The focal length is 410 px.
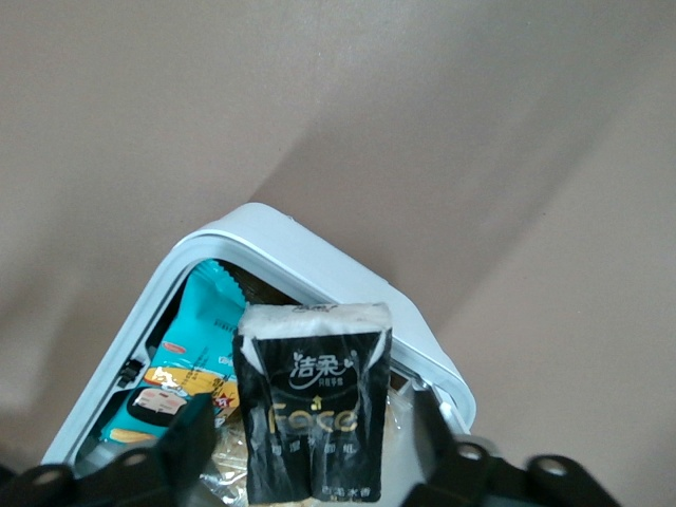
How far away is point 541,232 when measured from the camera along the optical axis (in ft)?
0.90

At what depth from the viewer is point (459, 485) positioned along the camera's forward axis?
3.69 inches

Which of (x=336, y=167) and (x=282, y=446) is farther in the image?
(x=336, y=167)

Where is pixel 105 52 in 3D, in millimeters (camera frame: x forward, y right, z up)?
(235, -137, 118)

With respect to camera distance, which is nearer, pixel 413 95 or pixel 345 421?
pixel 345 421

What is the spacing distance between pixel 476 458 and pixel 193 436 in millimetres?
87

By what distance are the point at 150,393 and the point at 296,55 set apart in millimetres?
196

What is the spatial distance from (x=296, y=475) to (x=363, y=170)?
6.93 inches

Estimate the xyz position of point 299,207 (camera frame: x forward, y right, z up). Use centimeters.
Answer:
(26.2, -2.6, 3.0)

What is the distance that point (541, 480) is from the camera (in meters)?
0.10

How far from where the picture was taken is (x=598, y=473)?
12.79 inches

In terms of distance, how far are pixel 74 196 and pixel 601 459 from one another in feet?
1.41

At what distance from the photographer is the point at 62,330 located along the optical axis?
277 mm

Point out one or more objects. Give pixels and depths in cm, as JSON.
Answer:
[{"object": "black packet", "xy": [314, 401], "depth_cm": 13.8}]

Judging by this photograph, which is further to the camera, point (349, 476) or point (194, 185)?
point (194, 185)

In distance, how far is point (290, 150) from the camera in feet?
0.83

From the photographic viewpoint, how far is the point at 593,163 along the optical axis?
0.26 metres

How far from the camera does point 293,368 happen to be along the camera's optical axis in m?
0.14
